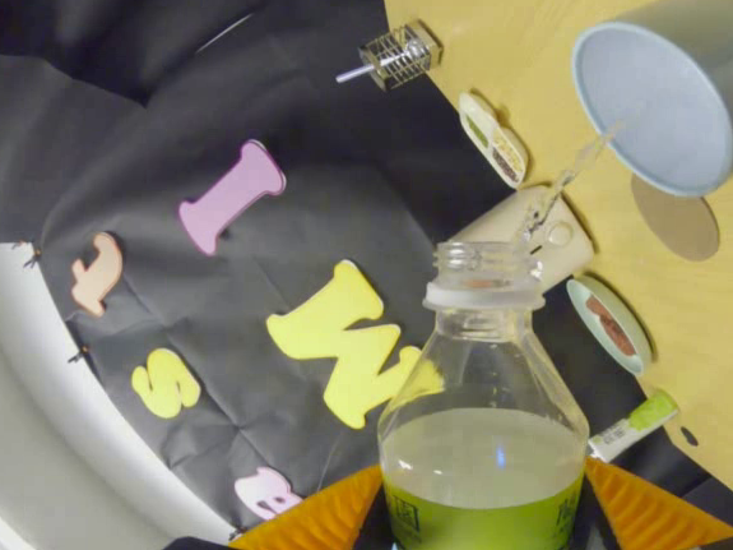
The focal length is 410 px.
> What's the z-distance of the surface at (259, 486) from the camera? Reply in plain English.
1.045 m.
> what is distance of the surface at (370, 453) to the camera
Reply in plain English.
0.942 m or so.
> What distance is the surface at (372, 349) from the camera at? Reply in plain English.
The camera is 0.879 m from the surface at (372, 349).
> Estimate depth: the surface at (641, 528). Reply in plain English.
About 0.063 m.
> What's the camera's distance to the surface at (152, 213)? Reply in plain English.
Approximately 0.957 m.
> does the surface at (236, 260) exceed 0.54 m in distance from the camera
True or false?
true
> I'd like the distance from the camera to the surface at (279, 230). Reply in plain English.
About 0.877 m.
